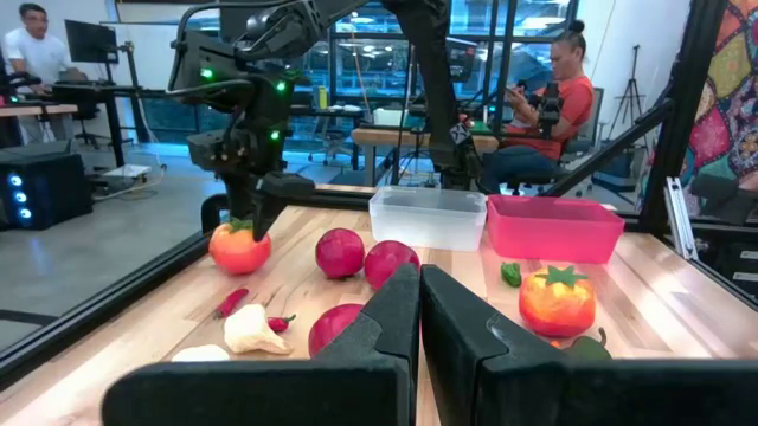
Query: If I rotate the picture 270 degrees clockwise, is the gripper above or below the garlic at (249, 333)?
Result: Above
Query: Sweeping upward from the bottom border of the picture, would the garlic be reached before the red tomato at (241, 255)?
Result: Yes
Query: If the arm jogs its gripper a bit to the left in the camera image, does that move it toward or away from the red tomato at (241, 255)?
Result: Toward
